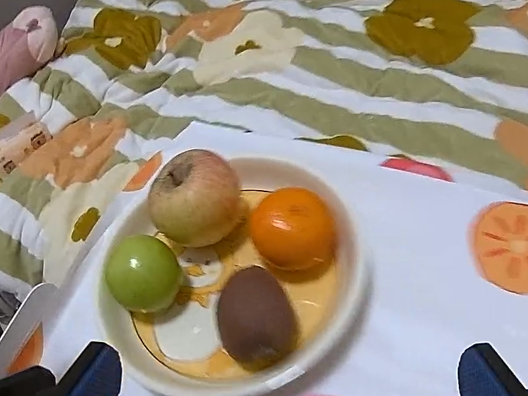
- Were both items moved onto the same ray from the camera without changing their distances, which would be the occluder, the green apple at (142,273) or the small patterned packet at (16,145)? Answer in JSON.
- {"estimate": "the green apple"}
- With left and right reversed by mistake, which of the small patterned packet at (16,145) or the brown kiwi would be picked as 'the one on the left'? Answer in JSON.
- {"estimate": "the brown kiwi"}
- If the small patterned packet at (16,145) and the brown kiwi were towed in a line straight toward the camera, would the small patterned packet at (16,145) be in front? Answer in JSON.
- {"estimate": "no"}
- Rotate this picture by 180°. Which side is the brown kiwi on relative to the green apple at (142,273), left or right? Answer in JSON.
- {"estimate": "left"}
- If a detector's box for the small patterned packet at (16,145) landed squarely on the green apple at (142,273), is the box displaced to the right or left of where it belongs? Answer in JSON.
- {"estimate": "right"}
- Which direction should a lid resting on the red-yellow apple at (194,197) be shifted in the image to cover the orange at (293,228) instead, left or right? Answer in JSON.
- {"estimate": "right"}
